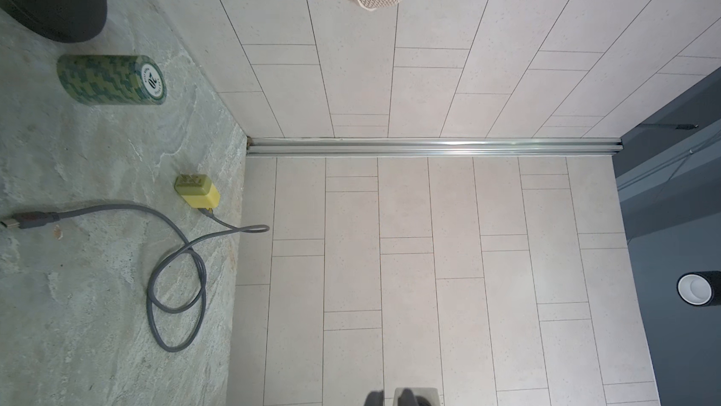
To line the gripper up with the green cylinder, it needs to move 25.4 cm to the left.
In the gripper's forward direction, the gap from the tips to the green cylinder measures 21.9 cm.
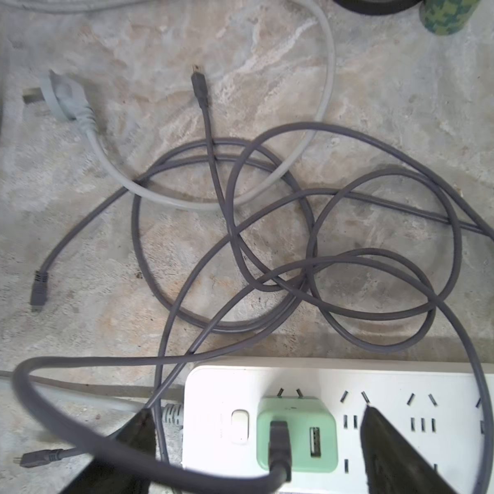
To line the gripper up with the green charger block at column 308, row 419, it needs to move 2.7 cm to the right.
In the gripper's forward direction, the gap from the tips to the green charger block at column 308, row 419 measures 3.0 cm.
